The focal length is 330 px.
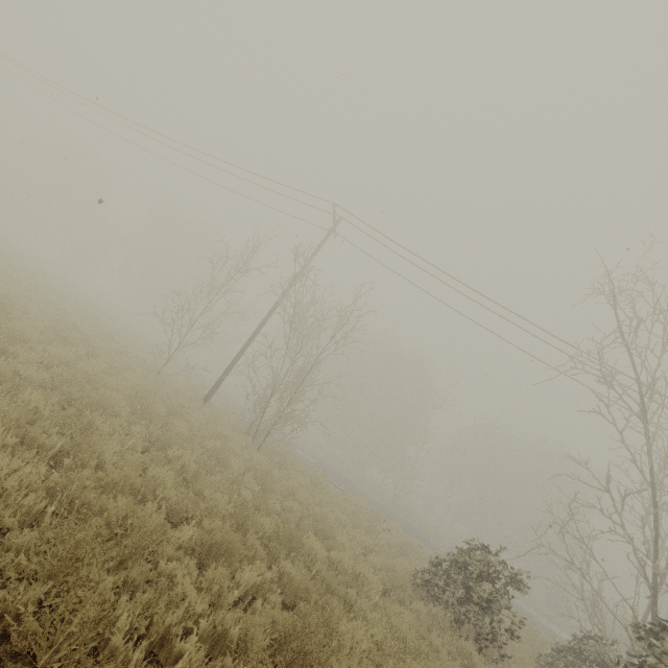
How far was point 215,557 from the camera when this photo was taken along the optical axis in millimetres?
5004

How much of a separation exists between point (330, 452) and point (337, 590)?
108ft

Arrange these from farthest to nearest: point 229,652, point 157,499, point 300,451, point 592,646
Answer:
point 300,451 → point 592,646 → point 157,499 → point 229,652

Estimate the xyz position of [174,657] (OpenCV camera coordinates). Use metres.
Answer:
(-1.61, 3.26, 3.37)

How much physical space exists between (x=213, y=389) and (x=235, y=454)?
180 inches

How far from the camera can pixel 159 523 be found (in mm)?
4488

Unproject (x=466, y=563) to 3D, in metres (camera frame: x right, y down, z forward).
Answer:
(3.65, 6.33, 9.23)

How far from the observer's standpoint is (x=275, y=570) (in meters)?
5.98

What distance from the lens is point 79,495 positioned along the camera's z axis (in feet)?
14.8

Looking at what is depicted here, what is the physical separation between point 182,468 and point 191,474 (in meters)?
0.50

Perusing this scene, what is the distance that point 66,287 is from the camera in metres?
26.7

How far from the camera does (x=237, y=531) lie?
6438 mm

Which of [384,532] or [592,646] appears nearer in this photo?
[592,646]

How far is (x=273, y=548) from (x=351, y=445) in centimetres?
3334

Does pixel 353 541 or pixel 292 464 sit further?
pixel 292 464

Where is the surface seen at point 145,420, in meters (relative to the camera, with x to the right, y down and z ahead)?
(-4.98, 2.28, 8.83)

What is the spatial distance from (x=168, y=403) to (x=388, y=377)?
102ft

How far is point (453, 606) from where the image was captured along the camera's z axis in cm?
979

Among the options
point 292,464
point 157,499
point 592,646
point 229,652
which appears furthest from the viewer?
point 292,464

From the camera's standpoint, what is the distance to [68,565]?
10.8 ft

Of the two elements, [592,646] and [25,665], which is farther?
[592,646]
